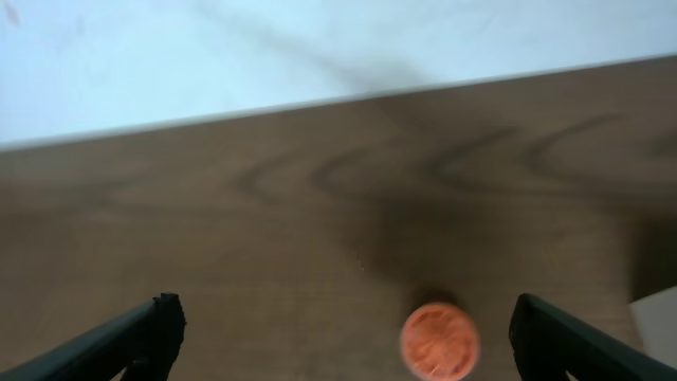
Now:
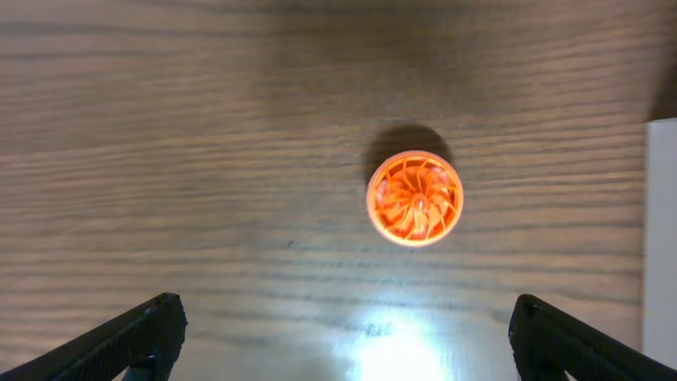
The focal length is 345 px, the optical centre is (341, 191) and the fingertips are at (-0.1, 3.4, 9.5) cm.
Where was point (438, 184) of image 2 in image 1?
[457, 333]
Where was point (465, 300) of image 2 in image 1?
out of view
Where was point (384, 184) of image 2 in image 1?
[415, 327]
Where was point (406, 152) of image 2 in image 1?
[435, 304]
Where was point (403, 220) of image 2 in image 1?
[427, 358]
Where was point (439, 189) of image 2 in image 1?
[457, 337]
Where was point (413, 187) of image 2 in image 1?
[436, 331]
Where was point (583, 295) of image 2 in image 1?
out of view
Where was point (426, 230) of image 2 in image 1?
[447, 369]
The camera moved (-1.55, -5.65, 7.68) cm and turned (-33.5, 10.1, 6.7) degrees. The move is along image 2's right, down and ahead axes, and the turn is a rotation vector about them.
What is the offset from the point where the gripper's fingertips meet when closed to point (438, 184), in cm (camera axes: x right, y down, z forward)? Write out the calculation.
In image 1: (457, 333)
Lens distortion: small
With the camera's turn undone = (457, 333) rotated by (33.5, -10.1, -6.7) degrees = (390, 112)
Parallax in y = 112 - 184 = -72 px
Pixels from centre = 112 - 191 = -79 px
Depth = (focal length × move down - pixels from centre × move ahead) / parallax = (345 × (-5.65) - (-79) × 7.68) / (-72) = (-1949.25 - (-606.72)) / (-72) = -1342.53 / (-72) = 18.6 cm
Right of the camera = (x - centre x) × depth / focal length = (438 - 341) × 18.6 / 345 = 5.2 cm
Down from the camera = (y - centre y) × depth / focal length = (184 - 191) × 18.6 / 345 = -0.4 cm
From the fingertips = (right, down, depth) - fingertips = (5.2, -0.4, 18.6) - (-0.1, 3.4, 9.5) = (5.3, -3.8, 9.1) cm
Between the fingers? no
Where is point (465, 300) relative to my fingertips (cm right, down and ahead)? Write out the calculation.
In image 1: out of view, so can't triangulate
Estimated depth ≈ 21.8 cm
Right of the camera = (x - centre x) × depth / focal length = (465 - 341) × 21.8 / 345 = 7.8 cm
Down from the camera = (y - centre y) × depth / focal length = (300 - 191) × 21.8 / 345 = 6.9 cm
From the fingertips = (right, down, depth) - fingertips = (7.8, 6.9, 21.8) - (-0.1, 3.4, 9.5) = (7.9, 3.5, 12.3) cm
Between the fingers? no
